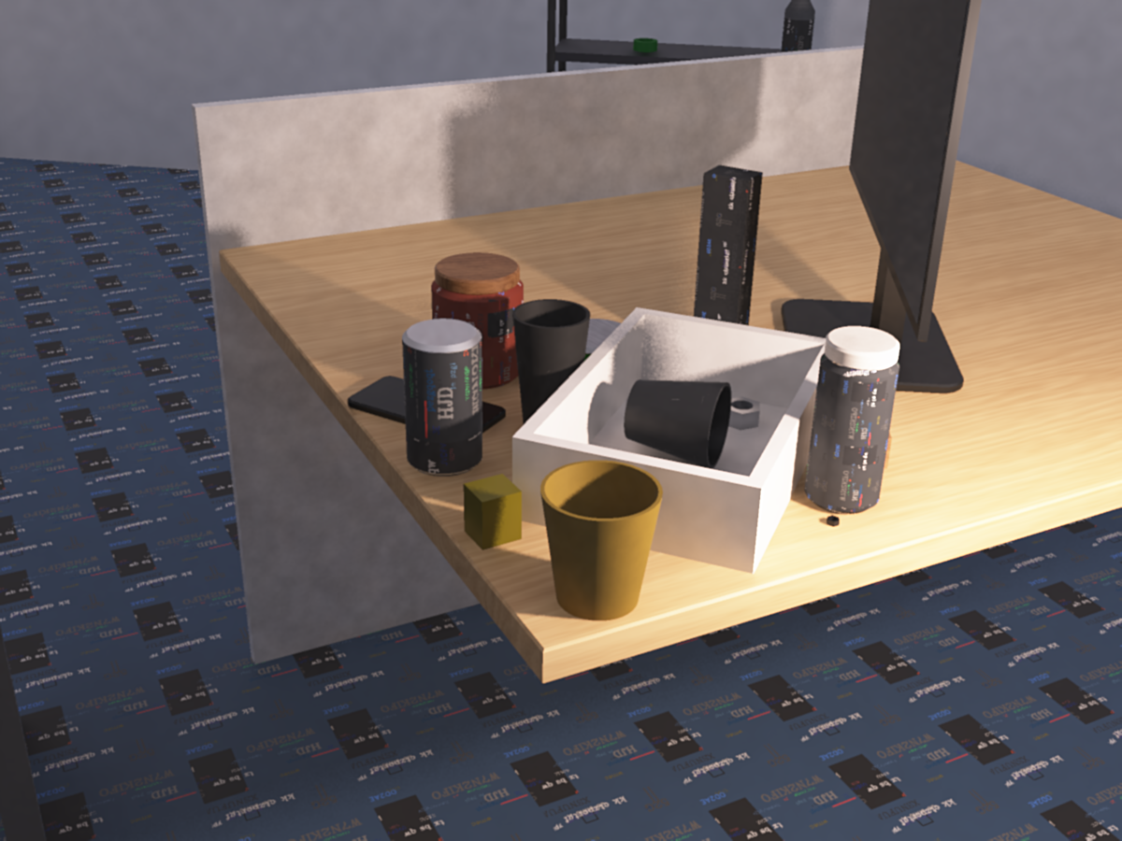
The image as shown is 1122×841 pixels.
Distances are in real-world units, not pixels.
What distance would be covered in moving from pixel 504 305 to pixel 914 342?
44.9cm

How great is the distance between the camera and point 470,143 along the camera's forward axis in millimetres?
1708

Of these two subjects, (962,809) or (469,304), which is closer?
(469,304)

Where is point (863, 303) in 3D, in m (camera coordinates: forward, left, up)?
(1.465, -0.342, 0.133)

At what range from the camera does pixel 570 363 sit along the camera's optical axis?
45.00 inches

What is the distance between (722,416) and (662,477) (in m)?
0.19

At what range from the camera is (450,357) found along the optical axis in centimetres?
105.5

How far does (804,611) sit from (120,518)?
1175mm

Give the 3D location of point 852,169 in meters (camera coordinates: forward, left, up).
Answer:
(1.530, -0.344, 0.297)

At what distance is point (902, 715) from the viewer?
1818mm

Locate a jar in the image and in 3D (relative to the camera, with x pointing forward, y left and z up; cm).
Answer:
[483, 306], at (122.0, 7.3, 10.8)

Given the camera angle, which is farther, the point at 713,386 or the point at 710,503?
the point at 713,386

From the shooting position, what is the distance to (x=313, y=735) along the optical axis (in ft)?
5.76

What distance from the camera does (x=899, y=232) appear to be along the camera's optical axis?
3.940 feet

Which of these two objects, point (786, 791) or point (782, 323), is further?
point (786, 791)

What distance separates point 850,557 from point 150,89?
3605 millimetres

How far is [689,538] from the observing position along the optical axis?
0.99 meters

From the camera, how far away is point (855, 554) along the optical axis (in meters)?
1.01
